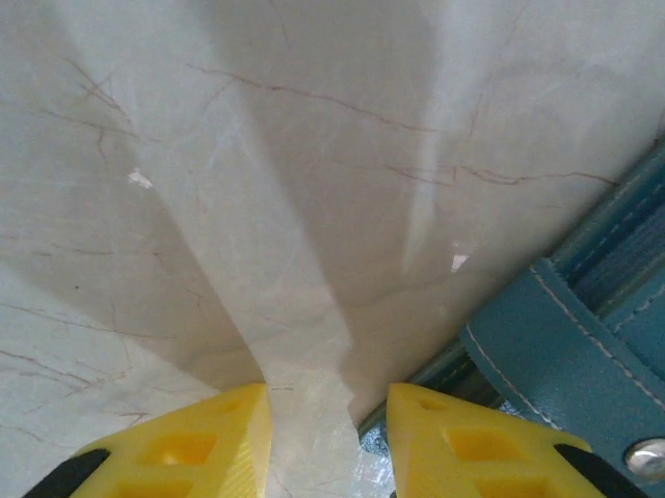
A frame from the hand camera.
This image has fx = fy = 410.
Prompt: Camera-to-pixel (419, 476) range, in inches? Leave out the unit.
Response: 2.6

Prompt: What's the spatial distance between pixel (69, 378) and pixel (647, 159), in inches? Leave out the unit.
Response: 4.6

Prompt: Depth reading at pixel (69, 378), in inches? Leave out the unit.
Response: 3.3

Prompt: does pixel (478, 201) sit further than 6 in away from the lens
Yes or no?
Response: no

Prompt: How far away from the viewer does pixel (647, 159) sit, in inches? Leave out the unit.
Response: 2.7

